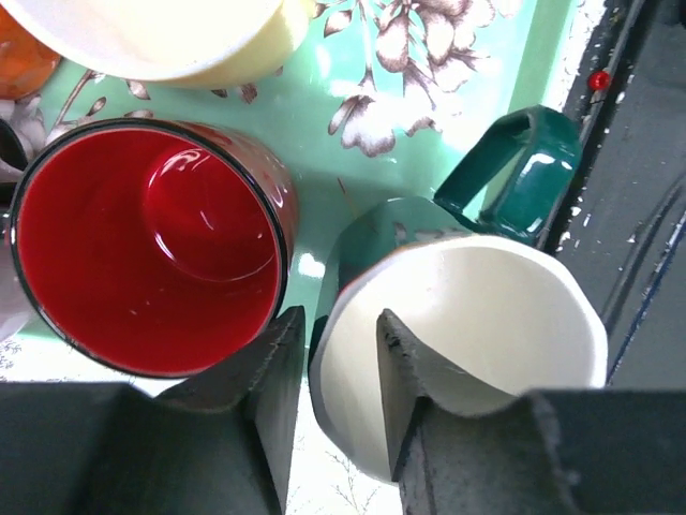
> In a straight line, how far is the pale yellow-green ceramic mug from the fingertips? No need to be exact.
Approx. 91 mm
